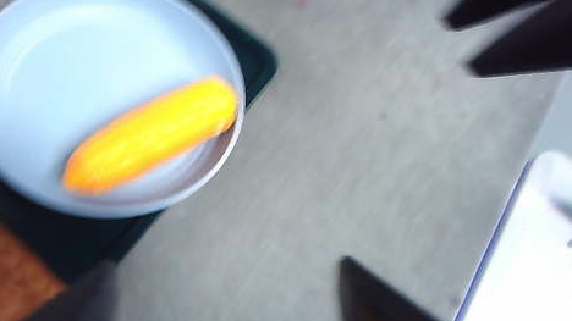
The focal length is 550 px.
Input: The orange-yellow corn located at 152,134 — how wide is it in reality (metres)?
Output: around 0.049 metres
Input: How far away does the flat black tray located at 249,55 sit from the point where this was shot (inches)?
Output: around 19.3 inches
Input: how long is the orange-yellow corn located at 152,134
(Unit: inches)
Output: around 5.7 inches
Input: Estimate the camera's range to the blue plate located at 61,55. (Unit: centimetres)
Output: around 45.3 centimetres
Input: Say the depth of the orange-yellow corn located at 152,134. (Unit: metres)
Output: around 0.400 metres
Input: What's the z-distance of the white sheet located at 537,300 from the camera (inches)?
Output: around 17.7 inches
